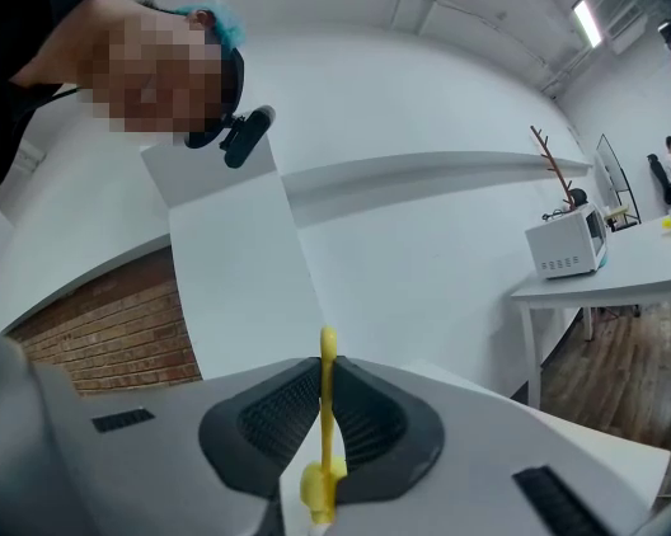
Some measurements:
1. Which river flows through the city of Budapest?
The Danube
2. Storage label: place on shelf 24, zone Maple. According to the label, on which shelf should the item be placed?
Shelf 24
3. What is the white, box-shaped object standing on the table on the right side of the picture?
It appears to be a white microwave oven.
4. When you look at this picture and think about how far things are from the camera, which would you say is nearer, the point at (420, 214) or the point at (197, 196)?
point at (197, 196)
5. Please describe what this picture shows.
A tilted wide-angle view shows a gripper's dark jaws around a thin yellow object in a white-walled room, with a person whose face is blurred leaning in at the upper left and a table at the right.
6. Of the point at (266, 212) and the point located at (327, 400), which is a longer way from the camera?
point at (266, 212)
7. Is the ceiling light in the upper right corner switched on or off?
Switched on
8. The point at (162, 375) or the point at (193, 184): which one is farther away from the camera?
point at (162, 375)
